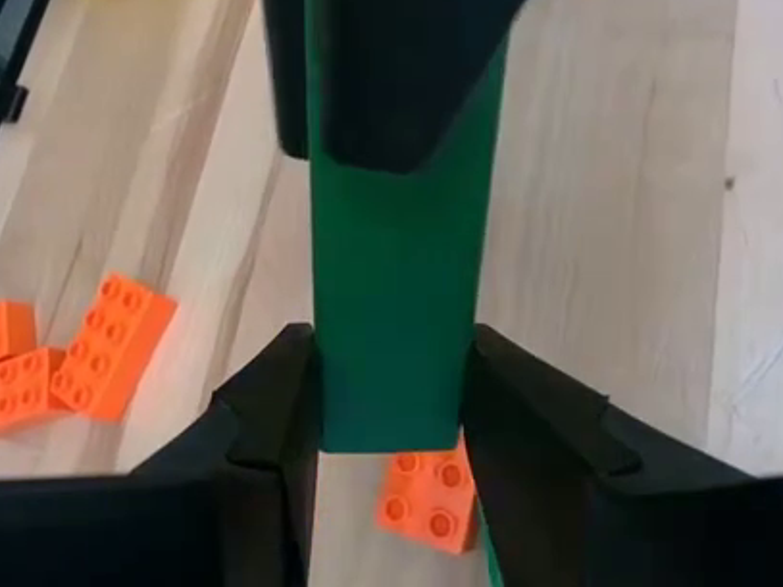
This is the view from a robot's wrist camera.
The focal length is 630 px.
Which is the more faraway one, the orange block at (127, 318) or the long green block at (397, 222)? The farther one is the orange block.
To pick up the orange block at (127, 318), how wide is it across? Something like 3.6cm.
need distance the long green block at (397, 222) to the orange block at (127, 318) About 23.1cm.
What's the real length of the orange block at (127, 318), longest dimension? Best guess, 6.2cm.
